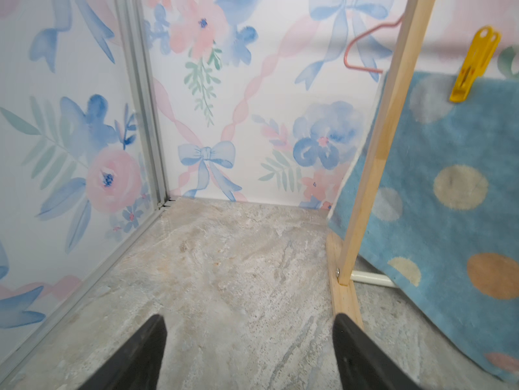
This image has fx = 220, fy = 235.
Which direction in the image should the blue towel seen at column 465, row 237 move to be in line with the gripper? Say right or left.
Answer: Left.
Is the gap between the gripper fingertips and the yellow clothespin larger than 9 inches, measured in a straight line? Return a boolean.
Answer: True
If the gripper moves 2.4 inches straight forward, do its fingertips overshoot the position level with the blue towel seen at column 465, row 237? Return a boolean.
Answer: False
Tell me if the blue towel seen at column 465, row 237 is up or down from the yellow clothespin in this photo.
Answer: Down.
